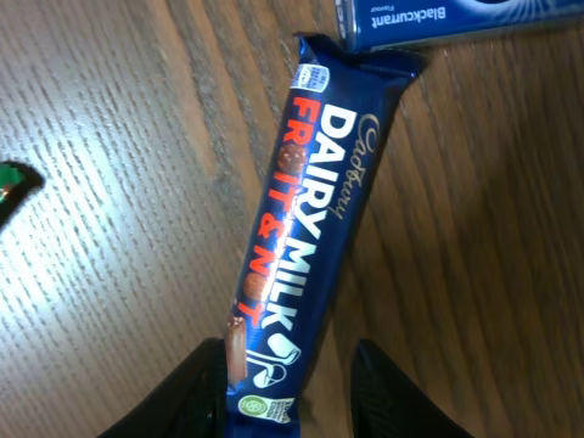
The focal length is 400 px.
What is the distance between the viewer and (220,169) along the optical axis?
0.446 feet

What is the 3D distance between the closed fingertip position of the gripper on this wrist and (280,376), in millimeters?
44

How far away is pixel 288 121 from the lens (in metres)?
0.12

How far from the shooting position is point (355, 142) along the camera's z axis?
12.3cm

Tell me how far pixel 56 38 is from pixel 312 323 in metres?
0.13

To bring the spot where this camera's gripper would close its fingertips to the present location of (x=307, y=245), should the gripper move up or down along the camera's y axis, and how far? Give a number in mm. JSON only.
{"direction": "up", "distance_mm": 26}

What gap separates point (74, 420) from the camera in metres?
0.15

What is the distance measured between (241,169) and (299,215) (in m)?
0.03

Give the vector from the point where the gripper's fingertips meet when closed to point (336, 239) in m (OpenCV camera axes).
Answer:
(0.017, -0.027, 0.034)

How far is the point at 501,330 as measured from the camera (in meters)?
0.15

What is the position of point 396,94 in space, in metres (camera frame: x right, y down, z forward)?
(0.034, -0.041, 0.130)

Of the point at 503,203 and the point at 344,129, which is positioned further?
the point at 503,203

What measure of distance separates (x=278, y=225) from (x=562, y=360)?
0.416 feet

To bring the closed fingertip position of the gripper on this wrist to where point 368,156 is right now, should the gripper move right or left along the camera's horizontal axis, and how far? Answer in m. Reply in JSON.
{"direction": "right", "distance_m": 0.027}

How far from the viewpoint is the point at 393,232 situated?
143 mm

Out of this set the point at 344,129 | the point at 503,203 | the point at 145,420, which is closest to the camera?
the point at 145,420

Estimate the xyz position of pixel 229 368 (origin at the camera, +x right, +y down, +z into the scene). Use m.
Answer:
(-0.022, 0.051, 0.135)

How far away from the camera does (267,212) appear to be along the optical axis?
128 mm

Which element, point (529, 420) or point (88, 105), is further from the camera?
point (529, 420)

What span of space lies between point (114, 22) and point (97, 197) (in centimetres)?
5.8

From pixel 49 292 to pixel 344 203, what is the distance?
0.363 feet

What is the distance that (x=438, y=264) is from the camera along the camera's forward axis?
14.5cm

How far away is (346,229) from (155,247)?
6.8 cm

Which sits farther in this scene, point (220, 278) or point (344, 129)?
point (220, 278)

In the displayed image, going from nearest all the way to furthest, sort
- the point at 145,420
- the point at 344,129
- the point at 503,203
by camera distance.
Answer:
the point at 145,420
the point at 344,129
the point at 503,203

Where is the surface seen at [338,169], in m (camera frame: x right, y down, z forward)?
(0.014, -0.015, 0.123)

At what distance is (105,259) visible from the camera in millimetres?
140
